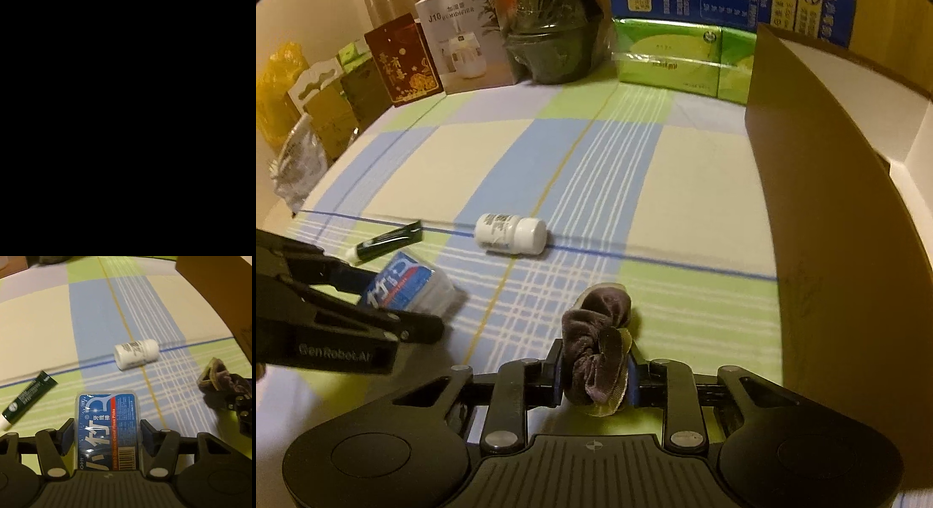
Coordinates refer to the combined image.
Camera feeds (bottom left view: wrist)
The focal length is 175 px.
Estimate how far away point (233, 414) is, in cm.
17.5
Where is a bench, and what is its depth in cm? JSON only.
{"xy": [23, 330], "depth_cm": 22.1}
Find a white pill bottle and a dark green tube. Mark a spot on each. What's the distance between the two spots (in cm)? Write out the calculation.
White pill bottle: at (136, 354), depth ≈ 18.5 cm
Dark green tube: at (26, 399), depth ≈ 17.0 cm
Offset in the image plane ≈ 12.6 cm
Depth offset = 18.5 - 17.0 = 1.5 cm
Distance = √(offset in the image plane² + depth offset²) = √(12.6² + 1.5²) = 12.7 cm
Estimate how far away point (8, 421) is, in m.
0.158
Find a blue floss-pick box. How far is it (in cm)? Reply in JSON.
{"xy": [106, 430], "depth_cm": 13.2}
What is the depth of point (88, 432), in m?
0.132
